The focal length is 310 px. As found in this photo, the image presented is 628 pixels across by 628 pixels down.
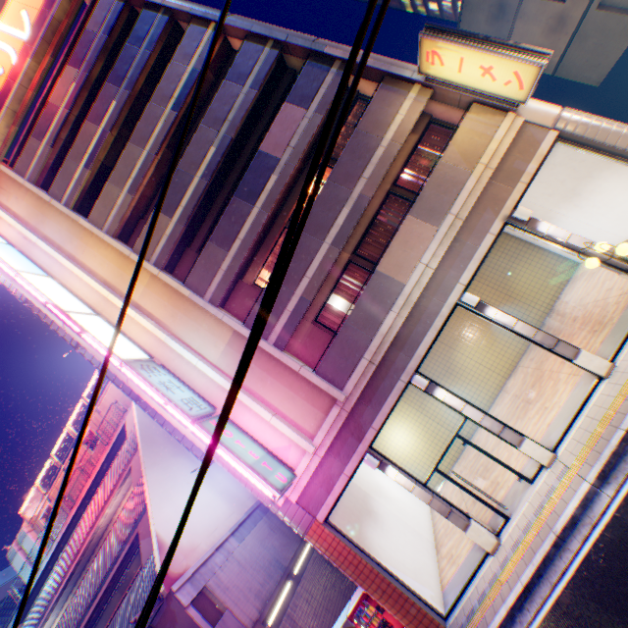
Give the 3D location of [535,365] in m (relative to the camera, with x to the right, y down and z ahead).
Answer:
(9.35, 2.18, 13.27)

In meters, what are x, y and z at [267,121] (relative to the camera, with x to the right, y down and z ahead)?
(-2.03, -8.39, 13.66)

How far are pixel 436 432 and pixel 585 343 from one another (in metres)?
8.15

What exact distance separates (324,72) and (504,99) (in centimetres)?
630

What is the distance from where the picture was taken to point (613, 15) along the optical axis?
14.4m

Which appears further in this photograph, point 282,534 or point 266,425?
point 282,534

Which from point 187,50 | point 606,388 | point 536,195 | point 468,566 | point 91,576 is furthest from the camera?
point 91,576

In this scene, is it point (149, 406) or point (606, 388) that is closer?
point (606, 388)

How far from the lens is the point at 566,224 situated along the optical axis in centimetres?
1298

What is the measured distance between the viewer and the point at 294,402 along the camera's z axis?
1074 centimetres

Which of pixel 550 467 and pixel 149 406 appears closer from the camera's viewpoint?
pixel 550 467

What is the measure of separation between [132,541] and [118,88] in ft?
66.1

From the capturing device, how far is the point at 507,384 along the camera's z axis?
1504 cm

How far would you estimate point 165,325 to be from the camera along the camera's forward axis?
1260cm

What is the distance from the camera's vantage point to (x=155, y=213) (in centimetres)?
239

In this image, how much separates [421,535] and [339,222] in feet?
41.8

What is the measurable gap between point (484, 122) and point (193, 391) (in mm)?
13375

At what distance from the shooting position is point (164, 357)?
1245 centimetres

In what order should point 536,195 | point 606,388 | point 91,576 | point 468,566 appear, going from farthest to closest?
point 91,576
point 536,195
point 468,566
point 606,388

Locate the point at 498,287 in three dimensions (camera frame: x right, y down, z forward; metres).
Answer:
(9.47, -1.38, 16.08)

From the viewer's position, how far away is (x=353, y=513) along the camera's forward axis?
11.5m

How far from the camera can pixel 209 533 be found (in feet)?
43.5

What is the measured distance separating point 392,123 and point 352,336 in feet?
24.0
